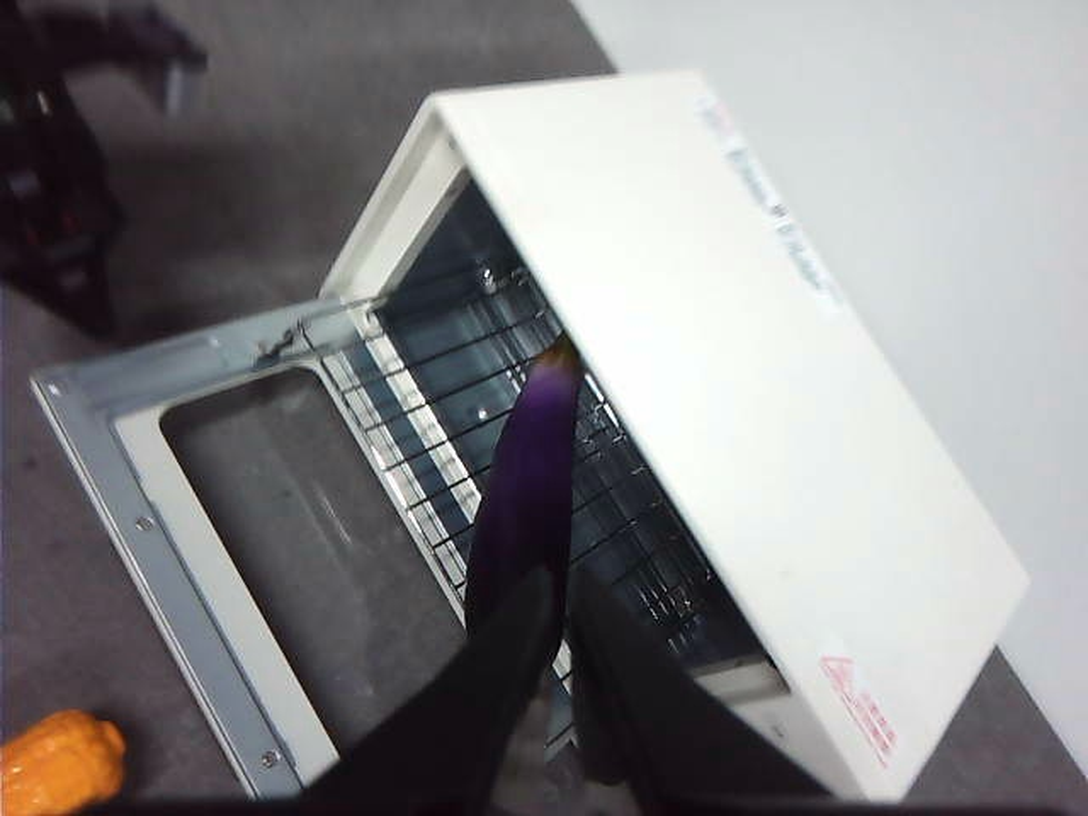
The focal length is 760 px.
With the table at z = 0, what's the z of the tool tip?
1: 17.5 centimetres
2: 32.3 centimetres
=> 2
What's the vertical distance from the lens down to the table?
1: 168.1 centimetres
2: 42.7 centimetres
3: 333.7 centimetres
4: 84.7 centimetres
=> 2
